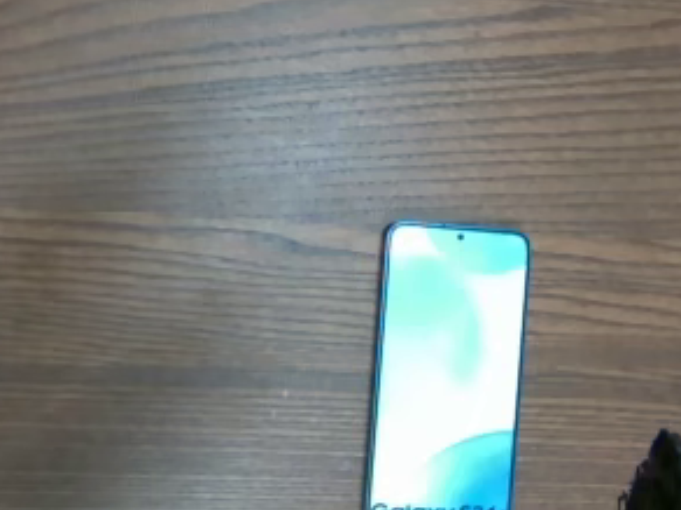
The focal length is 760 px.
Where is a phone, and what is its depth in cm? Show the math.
Position in the image: (455, 268)
Opposite edges: (376, 378), (520, 389)
Size in pixels = √((520 − 376)² + (389 − 378)²) = 144 px
True size ≈ 7.5 cm
Distance = focal length × true size ÷ size in pixels = 760 × 7.5 ÷ 144 = 39.6 cm
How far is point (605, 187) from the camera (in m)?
0.40
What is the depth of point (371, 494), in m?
0.37
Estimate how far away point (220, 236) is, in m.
0.37
